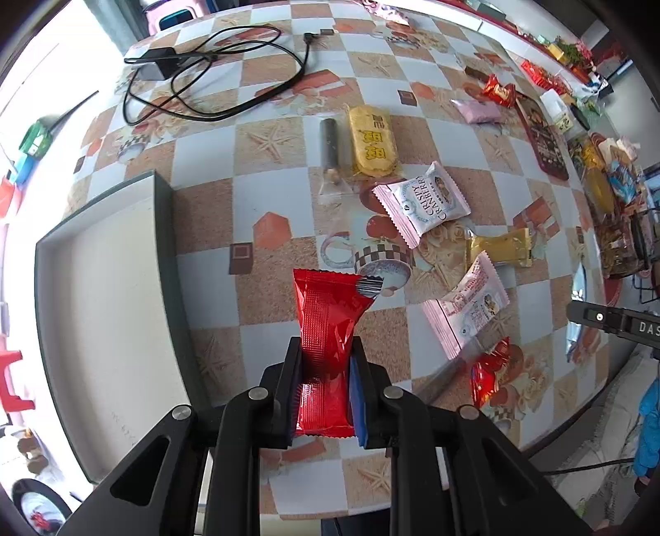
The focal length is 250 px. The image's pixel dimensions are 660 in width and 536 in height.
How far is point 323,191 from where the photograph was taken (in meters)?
0.213

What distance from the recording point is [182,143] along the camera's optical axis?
0.693ft

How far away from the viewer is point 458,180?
0.223m

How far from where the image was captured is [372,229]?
0.696 feet

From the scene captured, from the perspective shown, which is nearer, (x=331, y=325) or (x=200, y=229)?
(x=331, y=325)

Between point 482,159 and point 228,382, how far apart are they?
0.352 metres

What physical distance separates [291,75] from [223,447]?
34.0 cm

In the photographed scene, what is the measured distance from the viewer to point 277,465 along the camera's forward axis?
0.185m

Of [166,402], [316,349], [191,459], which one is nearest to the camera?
[191,459]

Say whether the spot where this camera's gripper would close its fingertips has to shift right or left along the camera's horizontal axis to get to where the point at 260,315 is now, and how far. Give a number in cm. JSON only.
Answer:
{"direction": "left", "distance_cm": 5.3}

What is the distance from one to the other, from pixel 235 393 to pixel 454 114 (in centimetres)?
38.6

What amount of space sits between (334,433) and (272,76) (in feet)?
1.134

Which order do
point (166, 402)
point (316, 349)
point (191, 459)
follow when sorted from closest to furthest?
point (191, 459), point (316, 349), point (166, 402)

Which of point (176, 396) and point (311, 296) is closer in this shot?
point (311, 296)

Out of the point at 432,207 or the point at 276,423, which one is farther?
the point at 432,207

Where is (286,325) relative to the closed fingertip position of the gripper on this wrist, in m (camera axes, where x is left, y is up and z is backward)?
(0.031, 0.000, -0.070)

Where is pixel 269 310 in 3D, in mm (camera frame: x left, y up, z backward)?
(45, -23, -201)

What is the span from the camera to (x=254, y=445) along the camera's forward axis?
57mm

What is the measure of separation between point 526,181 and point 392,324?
10.36 inches

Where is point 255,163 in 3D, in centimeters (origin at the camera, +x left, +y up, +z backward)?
(6.5, 11.0, -21.3)

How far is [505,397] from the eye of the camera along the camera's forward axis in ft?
0.662

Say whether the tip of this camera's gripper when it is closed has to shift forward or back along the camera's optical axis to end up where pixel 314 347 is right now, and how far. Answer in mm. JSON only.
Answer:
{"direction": "back", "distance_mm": 27}

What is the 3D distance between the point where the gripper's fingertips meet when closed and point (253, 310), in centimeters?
9.1

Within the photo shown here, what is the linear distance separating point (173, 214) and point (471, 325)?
29.0 cm

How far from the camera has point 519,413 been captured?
0.200 metres

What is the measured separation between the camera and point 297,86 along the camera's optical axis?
226 mm

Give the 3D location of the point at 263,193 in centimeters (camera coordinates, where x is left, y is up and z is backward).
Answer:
(5.4, 7.7, -21.0)
